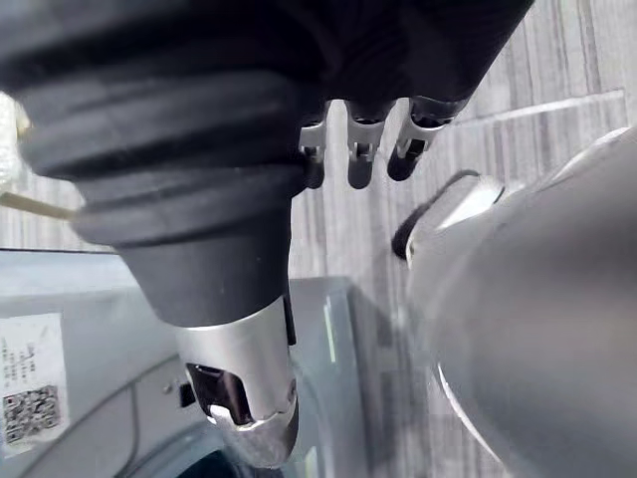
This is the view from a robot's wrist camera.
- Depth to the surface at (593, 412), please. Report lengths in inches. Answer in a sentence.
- From the lens, the surface at (593, 412) is about 2.8 in away.
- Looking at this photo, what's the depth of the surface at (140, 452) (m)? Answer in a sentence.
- The surface at (140, 452) is at a depth of 0.189 m.
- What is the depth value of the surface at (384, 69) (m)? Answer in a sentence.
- Seen from the camera, the surface at (384, 69) lies at a depth of 0.075 m.
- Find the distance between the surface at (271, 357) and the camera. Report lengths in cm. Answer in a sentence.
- The surface at (271, 357) has a depth from the camera of 7.0 cm.
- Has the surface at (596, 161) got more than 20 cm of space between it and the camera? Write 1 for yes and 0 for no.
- 0
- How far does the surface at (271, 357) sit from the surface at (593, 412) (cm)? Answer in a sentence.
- The segment joining the surface at (593, 412) and the surface at (271, 357) has a length of 7.8 cm.
